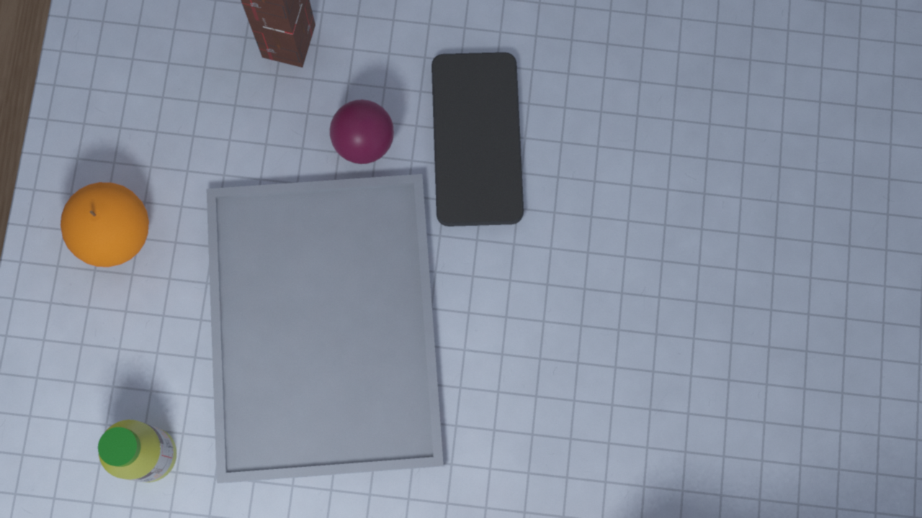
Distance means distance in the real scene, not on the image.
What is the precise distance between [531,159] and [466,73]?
9.8 centimetres

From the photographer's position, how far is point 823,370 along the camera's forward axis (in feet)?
3.584

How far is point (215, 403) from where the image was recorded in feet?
3.499

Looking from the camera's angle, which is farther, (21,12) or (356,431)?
(21,12)

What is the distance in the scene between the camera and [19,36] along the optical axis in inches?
83.57

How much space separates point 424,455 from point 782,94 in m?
0.462

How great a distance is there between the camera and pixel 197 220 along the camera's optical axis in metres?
1.111

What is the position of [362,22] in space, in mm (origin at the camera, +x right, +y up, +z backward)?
(-91, 218, -1154)

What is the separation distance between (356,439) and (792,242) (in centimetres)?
42.3

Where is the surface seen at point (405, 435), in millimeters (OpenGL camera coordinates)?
(-47, -151, -1071)

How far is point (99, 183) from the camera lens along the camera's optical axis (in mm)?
1066

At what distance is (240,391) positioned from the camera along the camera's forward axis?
3.533 ft

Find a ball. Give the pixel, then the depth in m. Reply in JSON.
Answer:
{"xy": [361, 132], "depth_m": 1.073}

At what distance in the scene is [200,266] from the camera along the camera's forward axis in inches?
43.41

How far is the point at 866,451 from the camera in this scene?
42.45 inches

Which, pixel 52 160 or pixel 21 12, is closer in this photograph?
pixel 52 160

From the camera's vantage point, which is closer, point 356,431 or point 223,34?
point 356,431

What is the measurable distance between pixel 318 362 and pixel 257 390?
0.187 feet

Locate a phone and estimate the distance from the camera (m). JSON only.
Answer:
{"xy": [477, 139], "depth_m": 1.123}
